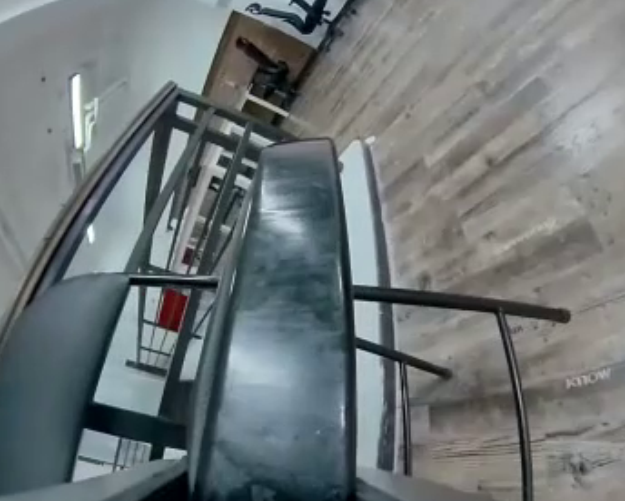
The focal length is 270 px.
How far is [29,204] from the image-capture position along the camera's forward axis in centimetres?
306.1

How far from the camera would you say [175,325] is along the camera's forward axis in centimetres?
313.5

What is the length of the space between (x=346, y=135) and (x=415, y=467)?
1903 mm

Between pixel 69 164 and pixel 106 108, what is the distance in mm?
1252

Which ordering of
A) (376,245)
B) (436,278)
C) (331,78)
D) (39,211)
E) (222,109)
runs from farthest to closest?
1. (39,211)
2. (331,78)
3. (222,109)
4. (376,245)
5. (436,278)

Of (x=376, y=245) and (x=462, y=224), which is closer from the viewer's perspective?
(x=462, y=224)

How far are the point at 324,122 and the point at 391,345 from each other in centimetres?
219.9

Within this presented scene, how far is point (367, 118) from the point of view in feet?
5.679

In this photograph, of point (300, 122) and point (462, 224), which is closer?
point (462, 224)

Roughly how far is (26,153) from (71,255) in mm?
4191

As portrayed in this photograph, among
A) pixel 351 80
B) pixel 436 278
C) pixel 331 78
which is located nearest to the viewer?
pixel 436 278

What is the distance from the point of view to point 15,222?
2.762 m

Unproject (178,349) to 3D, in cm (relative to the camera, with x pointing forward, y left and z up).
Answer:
(57.9, 32.0, -23.0)

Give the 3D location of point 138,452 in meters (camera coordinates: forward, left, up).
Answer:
(4.020, 3.630, -4.208)

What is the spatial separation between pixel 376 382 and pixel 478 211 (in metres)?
0.575

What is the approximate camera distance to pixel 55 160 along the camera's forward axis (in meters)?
3.451

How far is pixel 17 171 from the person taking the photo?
258.4 cm

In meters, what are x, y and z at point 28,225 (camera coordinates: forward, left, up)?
(3.114, 4.441, 0.741)

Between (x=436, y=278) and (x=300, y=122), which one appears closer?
(x=436, y=278)

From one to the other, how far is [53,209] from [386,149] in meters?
5.509

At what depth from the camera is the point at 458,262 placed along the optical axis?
30.93 inches

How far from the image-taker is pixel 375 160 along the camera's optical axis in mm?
1449

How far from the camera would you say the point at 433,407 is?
2.055 feet
